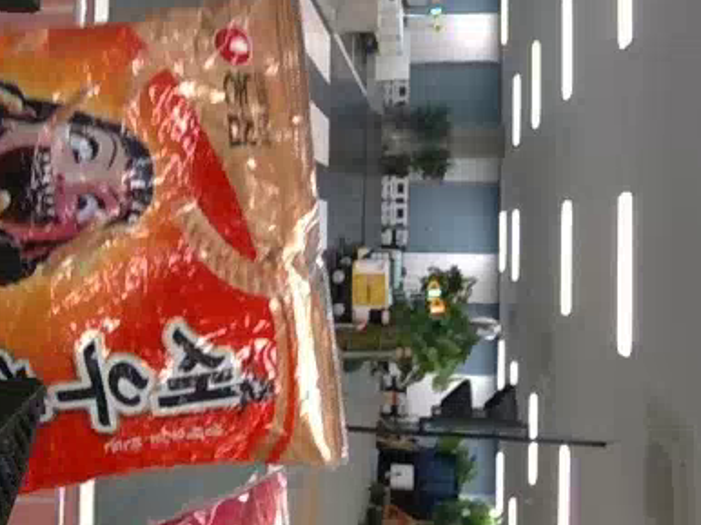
Operator: what depth is pixel [186, 347] at
(in inches) Return JSON.
Robot: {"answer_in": 8.8}
Operator: what depth is pixel [175, 522] at
(in inches) Return JSON.
Robot: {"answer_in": 9.4}
Operator: what depth is pixel [82, 46] at
(in inches) Return JSON.
Robot: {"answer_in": 8.7}
Operator: what depth is pixel [80, 287] at
(in inches) Return JSON.
Robot: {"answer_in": 8.5}
